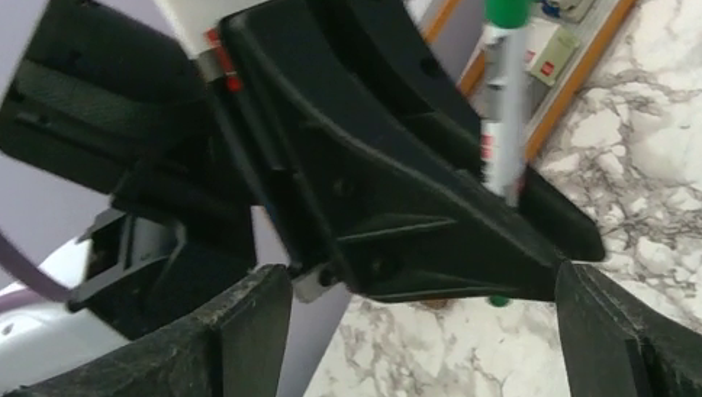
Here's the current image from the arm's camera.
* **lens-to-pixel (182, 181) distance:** 28.4 centimeters.
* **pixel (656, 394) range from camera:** 7.8 centimeters.
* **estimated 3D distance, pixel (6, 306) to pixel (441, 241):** 24.2 centimeters.
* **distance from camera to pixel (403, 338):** 67.8 centimeters.
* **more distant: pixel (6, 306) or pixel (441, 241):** Pixel (6, 306).
